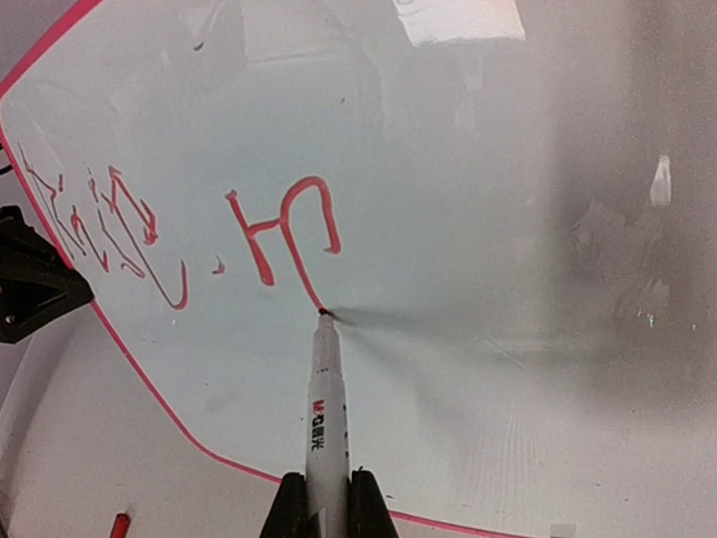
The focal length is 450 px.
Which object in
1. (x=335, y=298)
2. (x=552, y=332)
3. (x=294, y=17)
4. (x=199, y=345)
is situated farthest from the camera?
(x=199, y=345)

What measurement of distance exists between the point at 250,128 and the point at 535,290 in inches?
3.43

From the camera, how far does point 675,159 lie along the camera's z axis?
0.076 m

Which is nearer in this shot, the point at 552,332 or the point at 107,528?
the point at 552,332

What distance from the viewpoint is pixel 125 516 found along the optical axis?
324 mm

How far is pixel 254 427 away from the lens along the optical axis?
233 millimetres

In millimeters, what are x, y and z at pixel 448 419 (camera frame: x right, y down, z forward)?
(34, 56, 157)

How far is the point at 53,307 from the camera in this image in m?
0.221

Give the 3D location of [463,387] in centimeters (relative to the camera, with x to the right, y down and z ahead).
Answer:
(3.5, 4.0, 14.3)

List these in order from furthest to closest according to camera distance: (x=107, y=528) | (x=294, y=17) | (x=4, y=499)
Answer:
(x=4, y=499)
(x=107, y=528)
(x=294, y=17)

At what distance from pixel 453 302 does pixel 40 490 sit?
21.63 inches

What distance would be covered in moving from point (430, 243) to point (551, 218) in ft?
0.105

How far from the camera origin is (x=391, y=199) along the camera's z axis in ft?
0.365

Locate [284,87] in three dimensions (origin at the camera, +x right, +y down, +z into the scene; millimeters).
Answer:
(-18, -45, 102)

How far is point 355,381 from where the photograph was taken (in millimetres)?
165

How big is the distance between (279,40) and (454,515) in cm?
22.6

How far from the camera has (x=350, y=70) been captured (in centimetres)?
9.4

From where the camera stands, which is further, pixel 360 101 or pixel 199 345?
pixel 199 345

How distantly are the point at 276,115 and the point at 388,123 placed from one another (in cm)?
3.0

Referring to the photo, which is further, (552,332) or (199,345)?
(199,345)

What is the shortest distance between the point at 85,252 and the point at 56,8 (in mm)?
578

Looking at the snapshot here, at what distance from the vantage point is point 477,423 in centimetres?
15.2

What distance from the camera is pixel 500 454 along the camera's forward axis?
0.520ft
